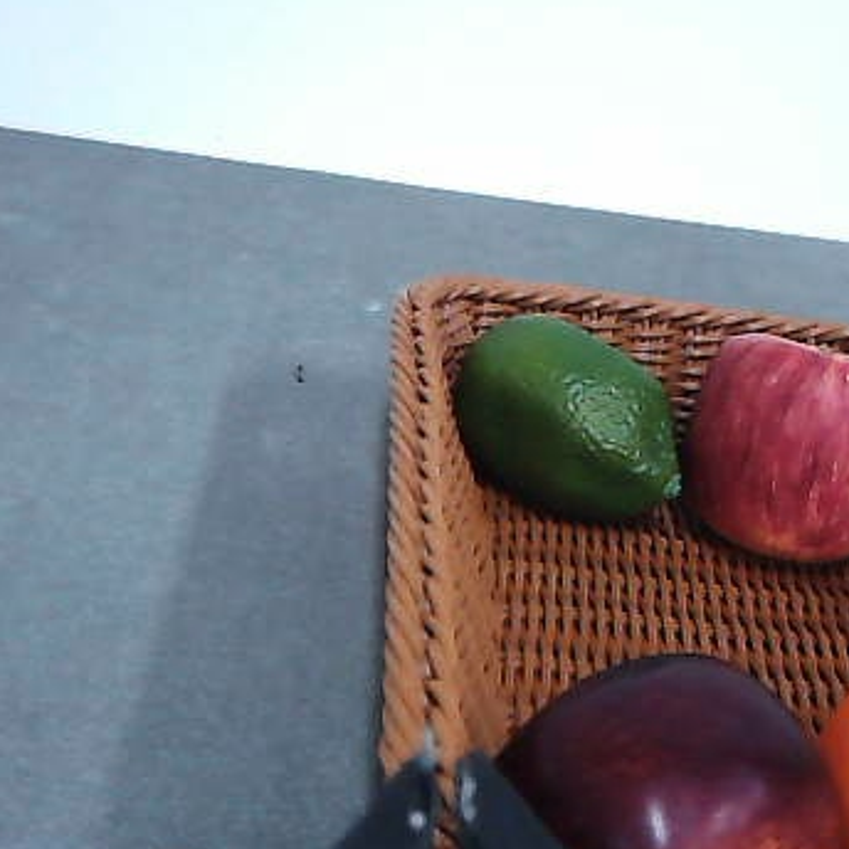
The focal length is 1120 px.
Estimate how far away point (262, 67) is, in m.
0.672
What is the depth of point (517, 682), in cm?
30.4
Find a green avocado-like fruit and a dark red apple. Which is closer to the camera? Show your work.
Green avocado-like fruit: at (563, 420), depth: about 35.1 cm
Dark red apple: at (667, 768), depth: about 20.3 cm
Compare the depths: 20.3 < 35.1
Answer: dark red apple
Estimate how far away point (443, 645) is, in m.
0.228
